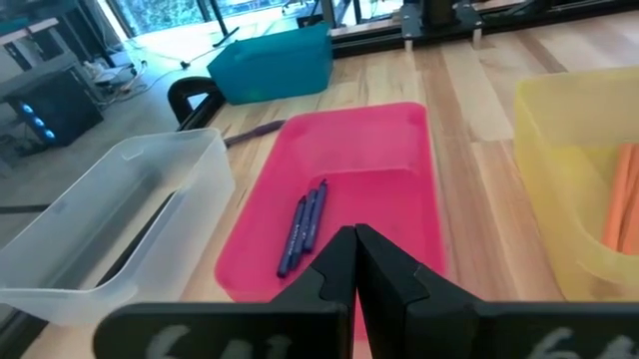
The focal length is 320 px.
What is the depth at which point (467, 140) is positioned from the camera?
33.3cm

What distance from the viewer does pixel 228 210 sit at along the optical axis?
0.327 metres

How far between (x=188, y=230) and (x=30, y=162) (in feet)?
10.856

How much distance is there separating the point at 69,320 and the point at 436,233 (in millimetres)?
273

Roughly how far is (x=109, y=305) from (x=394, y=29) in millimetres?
591

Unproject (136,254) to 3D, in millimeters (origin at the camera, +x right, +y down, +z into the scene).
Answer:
(-123, 48, 212)

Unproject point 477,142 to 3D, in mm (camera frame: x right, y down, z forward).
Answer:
(158, -41, 327)

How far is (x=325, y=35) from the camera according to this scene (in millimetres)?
508

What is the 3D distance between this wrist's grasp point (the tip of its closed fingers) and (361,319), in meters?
0.092

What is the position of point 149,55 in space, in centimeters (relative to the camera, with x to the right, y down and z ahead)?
(-214.6, -157.7, 396.5)

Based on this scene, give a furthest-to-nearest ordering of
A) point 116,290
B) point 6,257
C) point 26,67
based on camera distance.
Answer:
1. point 26,67
2. point 6,257
3. point 116,290

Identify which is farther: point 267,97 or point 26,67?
point 26,67

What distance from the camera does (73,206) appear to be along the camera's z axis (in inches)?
11.52

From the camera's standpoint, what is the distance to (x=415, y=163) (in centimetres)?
30.6

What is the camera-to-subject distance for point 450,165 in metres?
0.310

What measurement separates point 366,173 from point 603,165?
0.199 m

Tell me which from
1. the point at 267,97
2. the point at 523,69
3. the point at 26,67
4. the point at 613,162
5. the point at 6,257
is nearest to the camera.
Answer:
the point at 6,257

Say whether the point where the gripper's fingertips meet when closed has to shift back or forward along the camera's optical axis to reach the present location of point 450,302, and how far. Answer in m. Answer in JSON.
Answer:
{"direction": "back", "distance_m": 0.052}

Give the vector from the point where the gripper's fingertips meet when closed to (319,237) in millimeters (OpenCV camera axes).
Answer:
(-12, 28, 165)

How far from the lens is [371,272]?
8.1cm

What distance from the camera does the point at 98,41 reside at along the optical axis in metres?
3.658

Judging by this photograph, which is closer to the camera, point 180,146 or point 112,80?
point 180,146

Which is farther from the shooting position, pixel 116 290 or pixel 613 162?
pixel 613 162

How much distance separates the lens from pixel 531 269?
0.704ft

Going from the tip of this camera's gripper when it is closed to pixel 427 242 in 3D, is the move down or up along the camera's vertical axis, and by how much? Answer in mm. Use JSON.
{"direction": "down", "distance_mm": 27}

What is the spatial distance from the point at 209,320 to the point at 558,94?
0.326 m

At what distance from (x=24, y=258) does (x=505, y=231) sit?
0.374 metres
